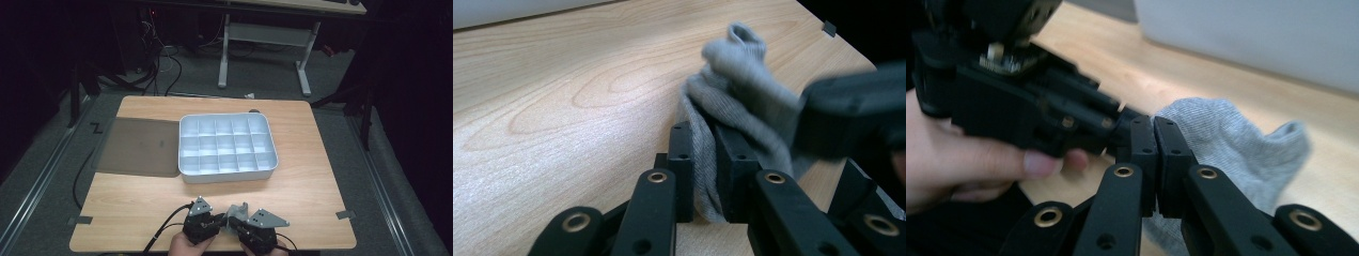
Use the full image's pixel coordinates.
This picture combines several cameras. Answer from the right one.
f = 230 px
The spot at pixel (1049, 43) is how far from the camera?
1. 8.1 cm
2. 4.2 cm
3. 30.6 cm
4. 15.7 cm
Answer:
3
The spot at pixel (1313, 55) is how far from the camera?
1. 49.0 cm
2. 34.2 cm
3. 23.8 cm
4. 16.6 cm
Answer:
4
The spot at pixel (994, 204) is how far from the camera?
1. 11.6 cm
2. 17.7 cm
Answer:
2
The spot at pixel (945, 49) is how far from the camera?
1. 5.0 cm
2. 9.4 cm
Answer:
2
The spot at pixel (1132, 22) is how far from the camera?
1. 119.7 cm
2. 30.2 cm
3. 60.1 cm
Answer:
2
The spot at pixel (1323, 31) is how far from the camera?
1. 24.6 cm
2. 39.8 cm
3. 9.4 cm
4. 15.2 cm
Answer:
4
